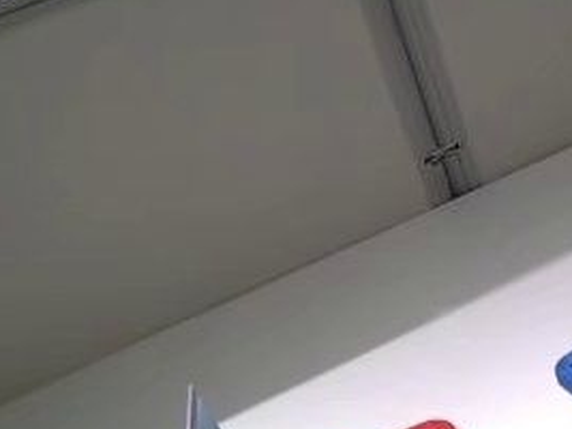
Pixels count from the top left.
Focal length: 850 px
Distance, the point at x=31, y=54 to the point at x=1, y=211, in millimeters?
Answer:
roughly 150 mm
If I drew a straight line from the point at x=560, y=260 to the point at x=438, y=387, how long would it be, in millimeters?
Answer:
roughly 176 mm
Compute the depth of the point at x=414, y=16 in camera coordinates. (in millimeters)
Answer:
roughly 839 mm
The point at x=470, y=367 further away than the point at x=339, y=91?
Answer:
no
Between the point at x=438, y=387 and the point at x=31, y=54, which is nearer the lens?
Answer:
the point at x=438, y=387
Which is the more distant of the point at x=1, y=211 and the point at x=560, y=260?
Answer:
the point at x=1, y=211
